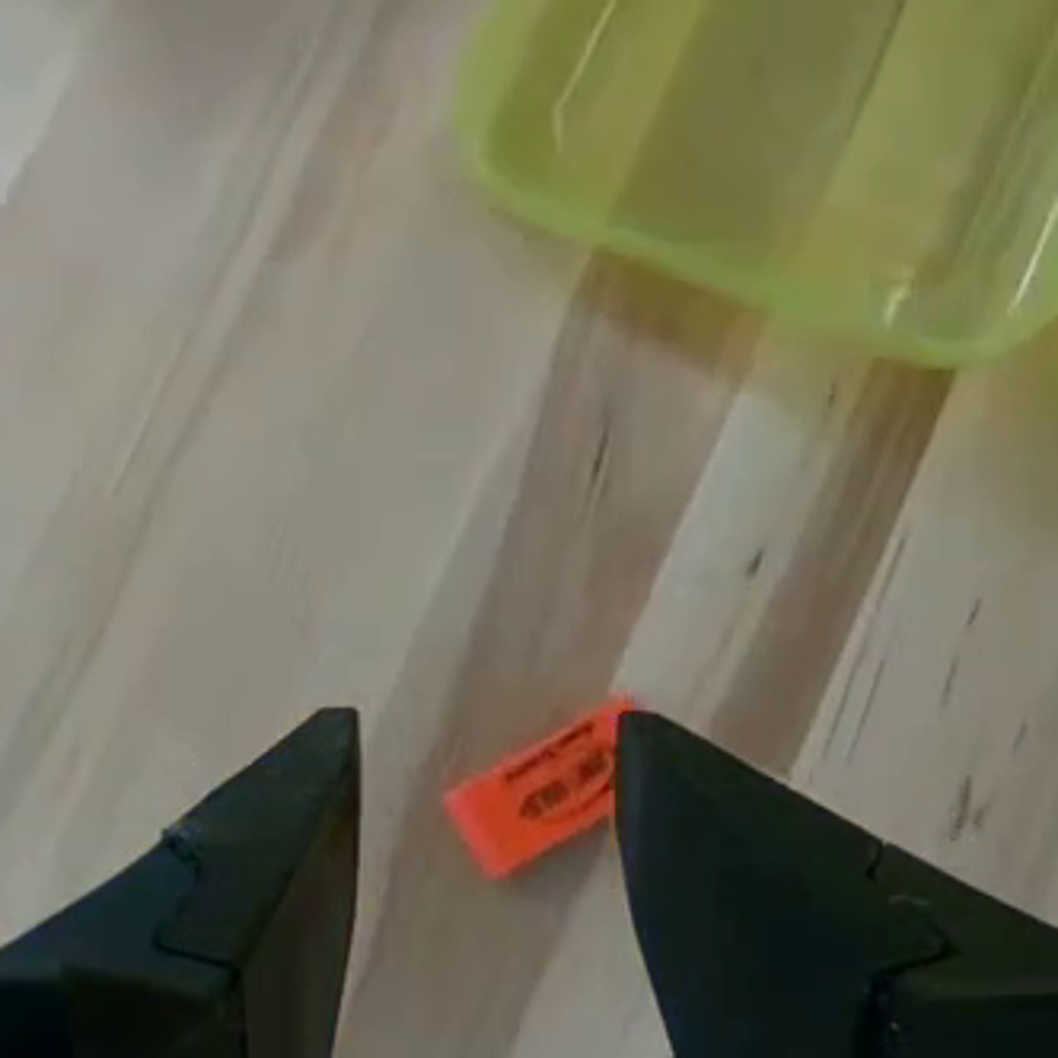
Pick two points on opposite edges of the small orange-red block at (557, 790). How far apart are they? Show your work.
Physical span ≈ 2.2 cm
Edges: (531, 742), (580, 832)
Apparent span = √((580 - 531)² + (832 - 742)²) = 102 px
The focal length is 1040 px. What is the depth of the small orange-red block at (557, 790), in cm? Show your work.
Depth = focal length × physical span / apparent span = 1040 × 2.2 / 102 = 22.4 cm
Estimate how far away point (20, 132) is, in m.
0.253
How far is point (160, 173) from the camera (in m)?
0.251
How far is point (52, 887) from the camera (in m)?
0.229
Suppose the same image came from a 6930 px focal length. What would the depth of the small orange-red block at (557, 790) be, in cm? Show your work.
Depth = focal length × physical span / apparent span = 6930 × 2.2 / 102 = 149.5 cm
